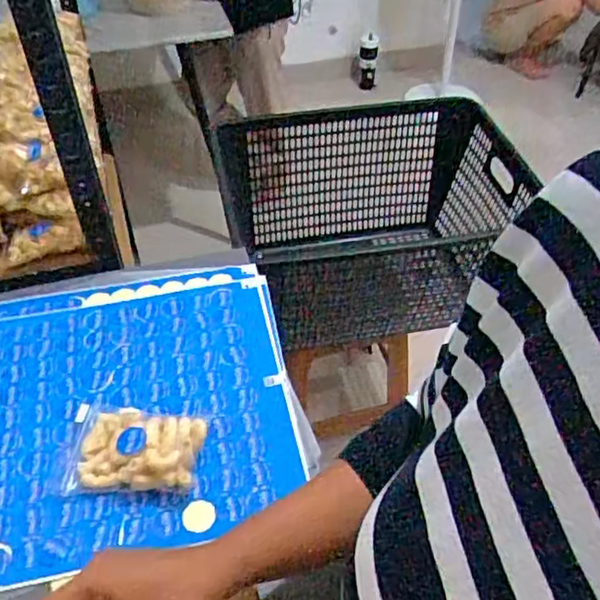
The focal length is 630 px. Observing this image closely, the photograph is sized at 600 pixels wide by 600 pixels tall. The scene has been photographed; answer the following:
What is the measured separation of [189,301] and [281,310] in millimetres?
301

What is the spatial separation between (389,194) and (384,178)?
0.037m

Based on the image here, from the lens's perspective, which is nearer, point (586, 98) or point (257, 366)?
point (257, 366)

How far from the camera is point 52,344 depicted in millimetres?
700

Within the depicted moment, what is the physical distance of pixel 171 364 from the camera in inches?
26.96

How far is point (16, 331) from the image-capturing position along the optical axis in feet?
2.359

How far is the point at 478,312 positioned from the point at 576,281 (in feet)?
0.185

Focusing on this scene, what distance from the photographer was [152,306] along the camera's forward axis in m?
0.737

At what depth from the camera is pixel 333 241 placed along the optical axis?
1.361 m

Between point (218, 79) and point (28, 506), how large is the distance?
1.565 m

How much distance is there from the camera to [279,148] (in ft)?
4.059

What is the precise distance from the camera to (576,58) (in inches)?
93.02

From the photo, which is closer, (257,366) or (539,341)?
(539,341)

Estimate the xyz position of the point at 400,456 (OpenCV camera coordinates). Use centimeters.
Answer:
(7.3, 11.4, 45.7)

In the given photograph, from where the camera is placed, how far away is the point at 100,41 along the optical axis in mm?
1486

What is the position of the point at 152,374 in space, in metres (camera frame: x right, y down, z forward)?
(-0.158, 0.080, 0.674)

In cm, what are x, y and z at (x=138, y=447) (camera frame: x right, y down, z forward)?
(-14.8, 13.6, 58.0)

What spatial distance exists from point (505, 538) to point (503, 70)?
8.284ft

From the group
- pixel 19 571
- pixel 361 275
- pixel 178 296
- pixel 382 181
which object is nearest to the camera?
pixel 19 571

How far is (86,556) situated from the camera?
21.45 inches

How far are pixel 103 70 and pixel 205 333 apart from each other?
4.037 ft

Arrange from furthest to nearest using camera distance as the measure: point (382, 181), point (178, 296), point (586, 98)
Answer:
point (586, 98) > point (382, 181) > point (178, 296)

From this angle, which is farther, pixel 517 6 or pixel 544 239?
pixel 517 6
